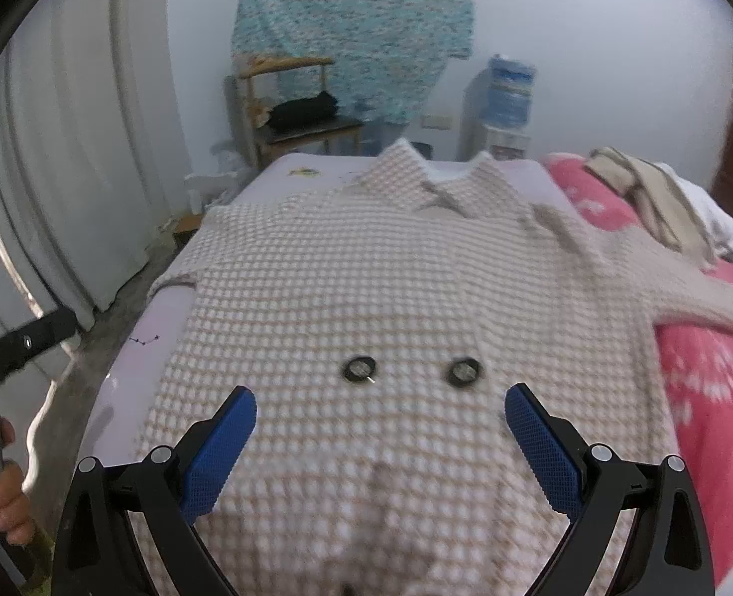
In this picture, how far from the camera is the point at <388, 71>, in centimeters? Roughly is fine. 128 cm.
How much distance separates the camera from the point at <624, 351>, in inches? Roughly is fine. 8 in.
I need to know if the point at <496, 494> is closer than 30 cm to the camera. Yes.
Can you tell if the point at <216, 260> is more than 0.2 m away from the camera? Yes.
